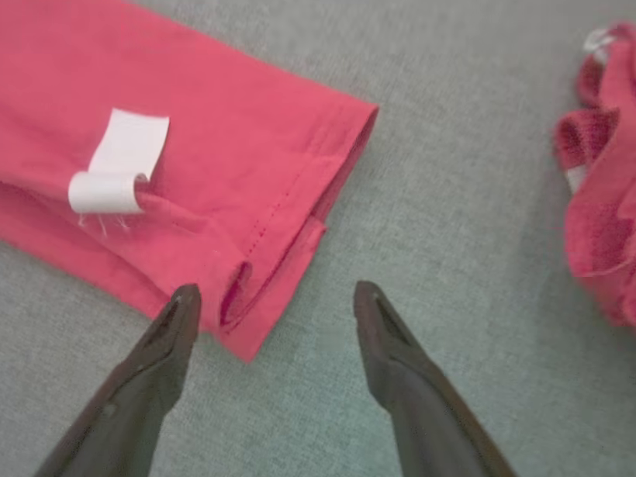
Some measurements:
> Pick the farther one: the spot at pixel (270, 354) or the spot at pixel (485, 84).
the spot at pixel (485, 84)
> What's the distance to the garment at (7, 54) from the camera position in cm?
16.6 centimetres
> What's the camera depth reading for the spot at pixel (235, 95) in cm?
16.9 centimetres
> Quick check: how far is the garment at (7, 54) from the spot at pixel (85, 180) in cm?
9.3 centimetres
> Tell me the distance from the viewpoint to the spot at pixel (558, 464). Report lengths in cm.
16.0 centimetres
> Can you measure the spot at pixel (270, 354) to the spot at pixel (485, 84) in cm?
16.2 centimetres
